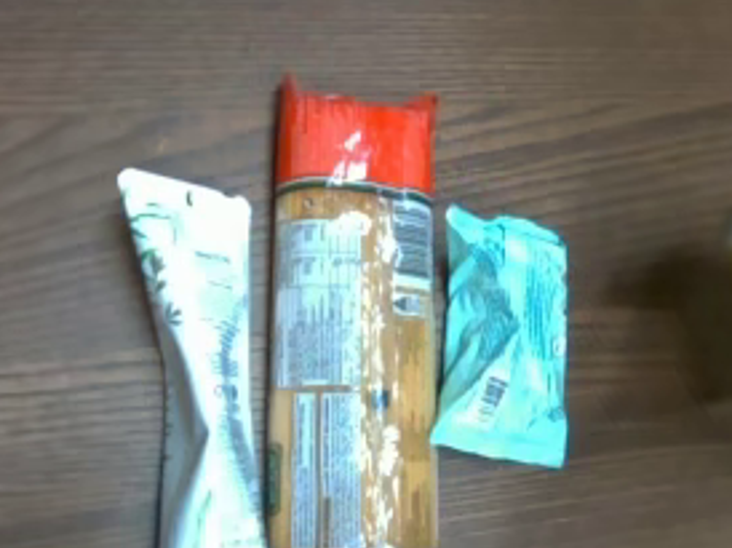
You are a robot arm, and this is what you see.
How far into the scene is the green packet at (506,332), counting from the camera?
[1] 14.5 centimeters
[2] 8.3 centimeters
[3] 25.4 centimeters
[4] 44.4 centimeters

[4]

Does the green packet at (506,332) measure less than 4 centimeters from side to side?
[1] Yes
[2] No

[2]

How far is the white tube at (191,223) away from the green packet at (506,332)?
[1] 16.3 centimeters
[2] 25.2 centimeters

[1]

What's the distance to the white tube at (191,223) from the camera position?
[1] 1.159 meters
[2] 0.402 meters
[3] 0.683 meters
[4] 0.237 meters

[2]

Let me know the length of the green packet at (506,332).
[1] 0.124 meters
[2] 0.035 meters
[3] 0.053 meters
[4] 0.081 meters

[1]

